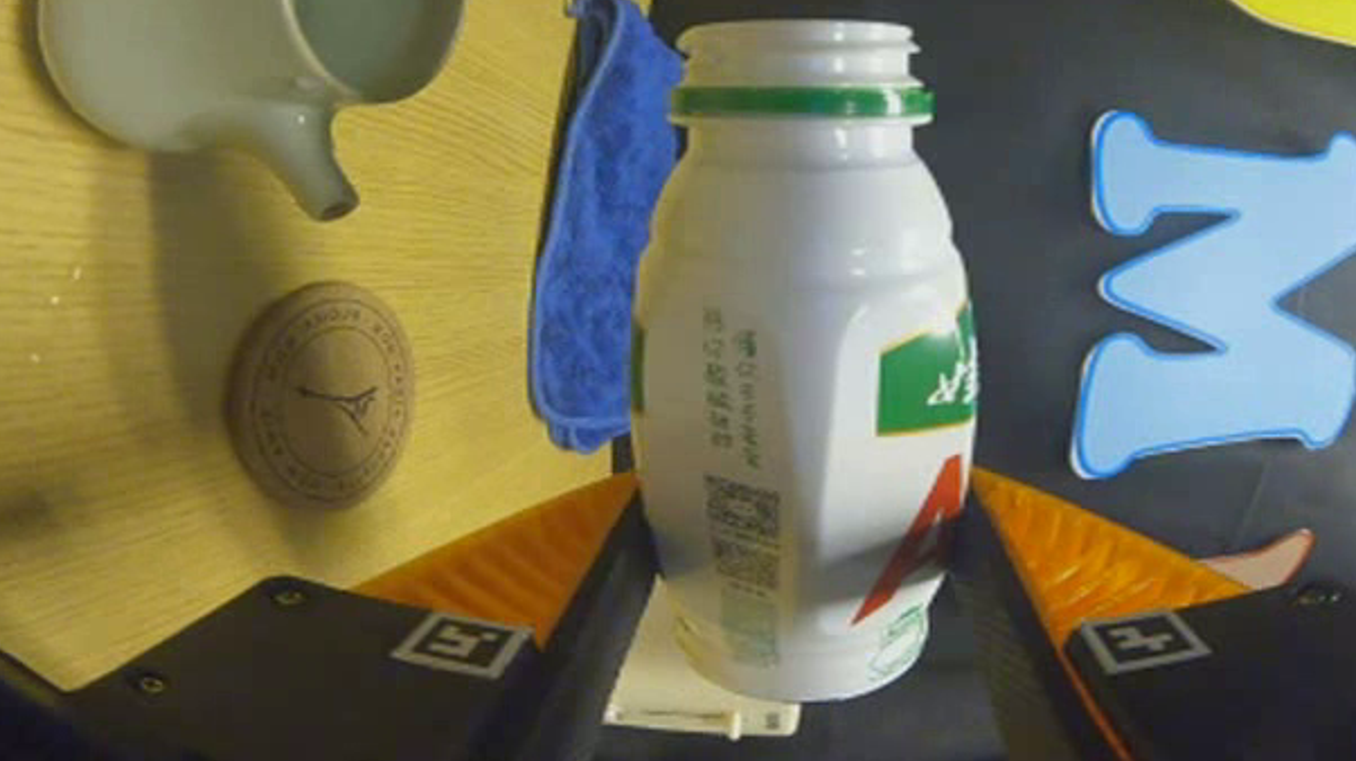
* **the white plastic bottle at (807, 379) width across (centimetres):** 5.2
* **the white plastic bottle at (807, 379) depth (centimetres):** 10.0
